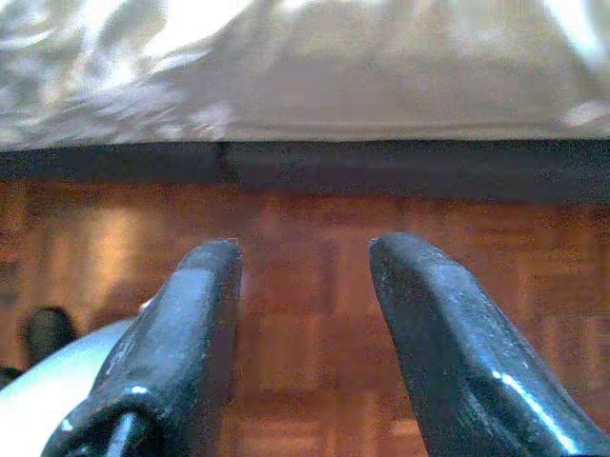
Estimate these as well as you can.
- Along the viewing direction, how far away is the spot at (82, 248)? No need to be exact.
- ~28 in
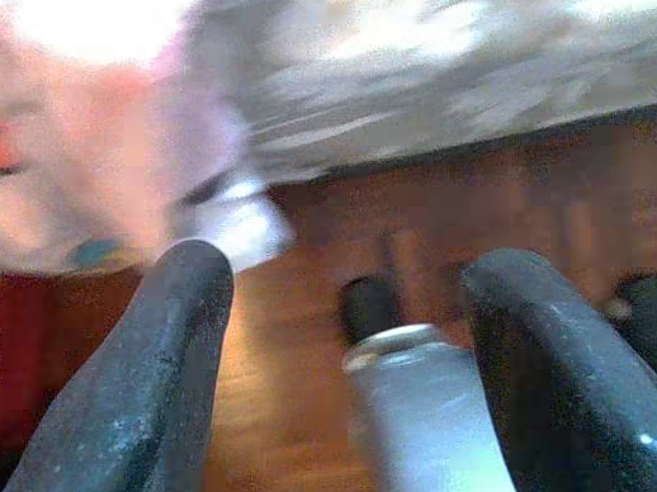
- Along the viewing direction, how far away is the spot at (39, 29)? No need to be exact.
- ~7 in
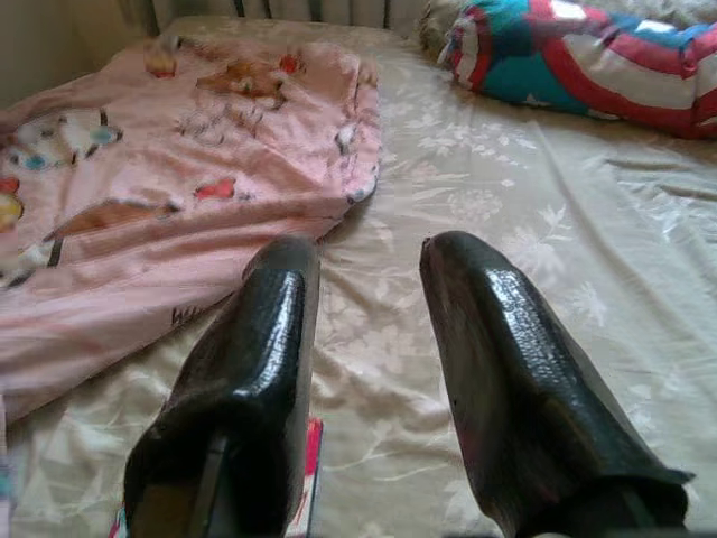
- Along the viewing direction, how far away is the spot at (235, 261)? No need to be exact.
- ~21 in
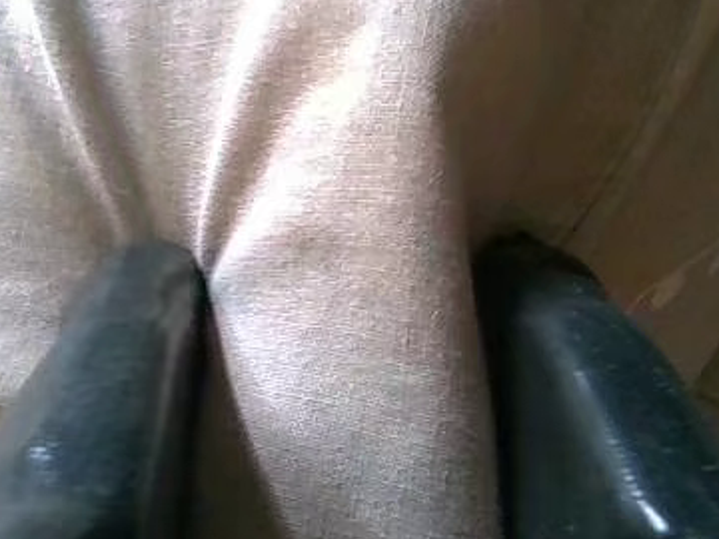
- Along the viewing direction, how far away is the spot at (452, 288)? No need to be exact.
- ~3 in
